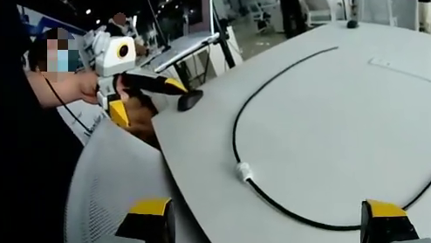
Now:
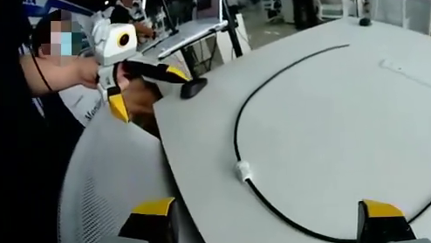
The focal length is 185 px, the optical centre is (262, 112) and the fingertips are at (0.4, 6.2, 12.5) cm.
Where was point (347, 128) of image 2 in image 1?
[342, 123]
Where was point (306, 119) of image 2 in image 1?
[302, 118]
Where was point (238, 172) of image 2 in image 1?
[239, 173]
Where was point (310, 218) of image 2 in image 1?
[310, 209]
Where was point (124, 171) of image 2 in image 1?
[127, 181]
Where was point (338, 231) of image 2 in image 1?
[338, 219]
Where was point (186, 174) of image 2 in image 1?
[188, 181]
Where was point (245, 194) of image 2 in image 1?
[247, 193]
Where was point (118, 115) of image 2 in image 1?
[119, 122]
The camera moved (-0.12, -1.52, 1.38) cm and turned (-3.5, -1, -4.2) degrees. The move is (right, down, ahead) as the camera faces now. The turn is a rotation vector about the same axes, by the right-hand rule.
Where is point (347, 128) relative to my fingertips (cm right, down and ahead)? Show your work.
In image 1: (342, 123)
Lens distortion: small
Corrected for the turn = (342, 123) rotated by (3.5, 1, 4.2) degrees = (345, 118)
Disparity in y = 118 − 128 = -10 px
Pixels from centre = 118 − 112 = 6 px
Depth = (focal length × move down − pixels from centre × move ahead) ÷ disparity = (185 × (-1.52) − 6 × 1.38) ÷ (-10) = (-281.2 − 8.28) ÷ (-10) = -289.48 ÷ (-10) = 28.9 cm
Right of the camera ≈ 14.4 cm
Down from the camera ≈ 2.6 cm
From the fingertips = (right, down, depth) − fingertips = (14.4, 2.6, 28.9) − (0.4, 6.2, 12.5) = (14.0, -3.6, 16.4) cm
Between the fingers? no
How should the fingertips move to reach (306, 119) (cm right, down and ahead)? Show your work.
In image 1: (302, 118)
Lens distortion: small
Corrected for the turn = (302, 118) rotated by (3.5, 1, 4.2) degrees = (305, 110)
Disparity in y = 110 − 119 = -9 px, too small to triangulate
Depth ≈ 33.8 cm
Right of the camera ≈ 8.3 cm
Down from the camera ≈ 1.2 cm
From the fingertips = (right, down, depth) − fingertips = (8.3, 1.2, 33.8) − (0.4, 6.2, 12.5) = (7.9, -5.0, 21.3) cm
Between the fingers? no
